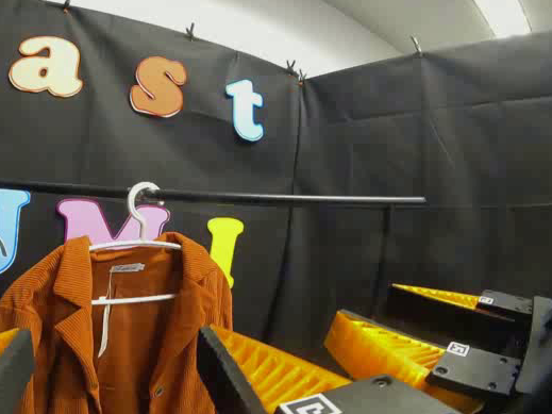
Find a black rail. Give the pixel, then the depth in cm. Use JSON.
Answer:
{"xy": [286, 199], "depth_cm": 46.4}

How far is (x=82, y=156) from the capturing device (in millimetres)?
846

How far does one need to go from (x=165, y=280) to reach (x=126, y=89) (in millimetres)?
780

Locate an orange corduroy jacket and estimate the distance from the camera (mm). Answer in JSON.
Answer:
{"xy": [116, 360], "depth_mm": 440}

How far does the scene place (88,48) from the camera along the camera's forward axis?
34.19 inches

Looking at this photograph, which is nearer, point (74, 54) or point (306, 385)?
point (306, 385)

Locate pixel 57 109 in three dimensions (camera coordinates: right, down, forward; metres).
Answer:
(-0.612, -0.328, 0.794)

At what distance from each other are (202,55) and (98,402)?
1264 millimetres

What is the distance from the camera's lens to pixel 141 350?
0.47 metres

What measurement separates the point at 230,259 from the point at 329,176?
0.46m

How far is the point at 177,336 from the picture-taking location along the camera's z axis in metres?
0.47

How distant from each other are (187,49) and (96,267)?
1.06 m

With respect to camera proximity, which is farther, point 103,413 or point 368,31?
point 368,31

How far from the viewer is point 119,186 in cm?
92.4

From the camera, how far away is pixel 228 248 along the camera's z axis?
3.774 ft

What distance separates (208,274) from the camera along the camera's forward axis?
51.0 cm

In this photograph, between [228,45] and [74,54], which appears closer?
[74,54]

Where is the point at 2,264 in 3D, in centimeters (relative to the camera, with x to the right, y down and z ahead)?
(-68.8, 19.8, 66.6)

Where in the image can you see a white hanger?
[137,237]

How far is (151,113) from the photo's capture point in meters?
1.00
